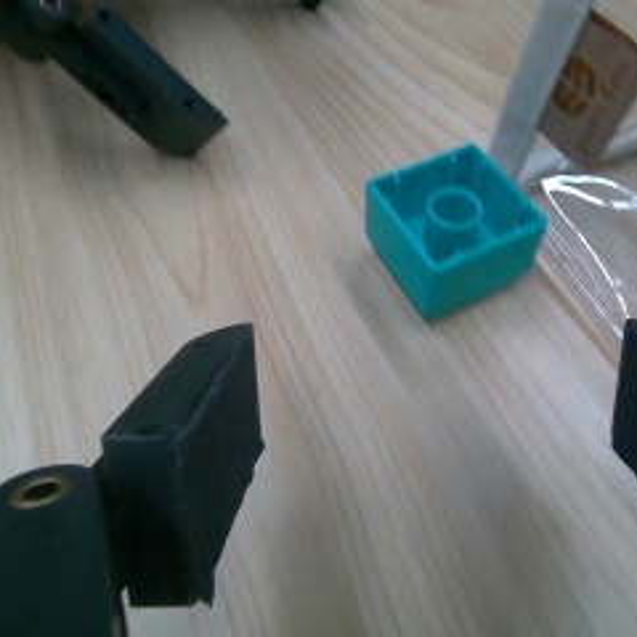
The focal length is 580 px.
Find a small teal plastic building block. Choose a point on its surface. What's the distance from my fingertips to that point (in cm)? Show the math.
Where the fingertips would meet: at (434, 352), depth ~ 11.2 cm
Small teal plastic building block: at (455, 221), depth ~ 14.0 cm
Forward = object depth - fingertip depth = 14.0 - 11.2 = 2.8 cm
Right of the fingertips ~ 0.7 cm
Down from the fingertips ~ -3.0 cm
Straight-line distance = sqrt(forward**2 + right**2 + down**2) = sqrt(2.8**2 + 0.7**2 + (-3.0)**2) = 4.2 cm
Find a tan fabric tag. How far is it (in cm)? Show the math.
Pixel: (606, 70)
Opposite edges: (558, 149), (625, 34)
Apparent size = sqrt((625 - 558)**2 + (149 - 34)**2) = 133 px
Physical size ~ 3.0 cm
Distance = focal length * physical size / apparent size = 580 * 3.0 / 133 = 13.1 cm
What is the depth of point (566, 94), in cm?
13.1
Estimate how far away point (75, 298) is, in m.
0.144
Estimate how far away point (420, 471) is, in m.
0.123
